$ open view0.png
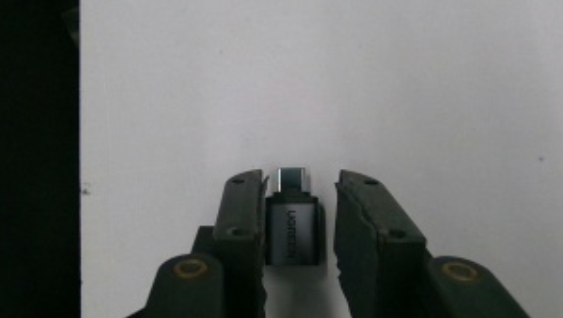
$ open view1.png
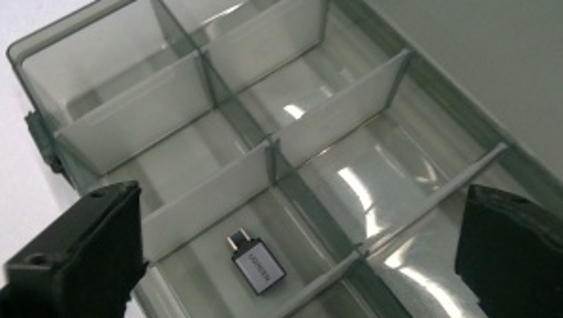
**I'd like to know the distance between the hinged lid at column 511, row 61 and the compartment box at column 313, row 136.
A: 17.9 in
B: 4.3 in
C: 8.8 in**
B

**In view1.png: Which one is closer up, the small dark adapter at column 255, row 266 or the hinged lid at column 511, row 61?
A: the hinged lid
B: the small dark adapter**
B

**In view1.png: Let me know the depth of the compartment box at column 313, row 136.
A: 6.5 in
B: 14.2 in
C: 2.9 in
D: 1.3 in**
A

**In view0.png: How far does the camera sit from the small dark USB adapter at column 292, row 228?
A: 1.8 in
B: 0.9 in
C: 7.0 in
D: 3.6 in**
D

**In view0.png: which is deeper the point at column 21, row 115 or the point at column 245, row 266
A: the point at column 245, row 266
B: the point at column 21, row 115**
B

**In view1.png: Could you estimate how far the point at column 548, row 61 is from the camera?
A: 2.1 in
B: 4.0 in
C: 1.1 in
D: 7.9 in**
D

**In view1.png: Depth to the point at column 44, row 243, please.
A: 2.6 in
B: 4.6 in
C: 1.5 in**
A

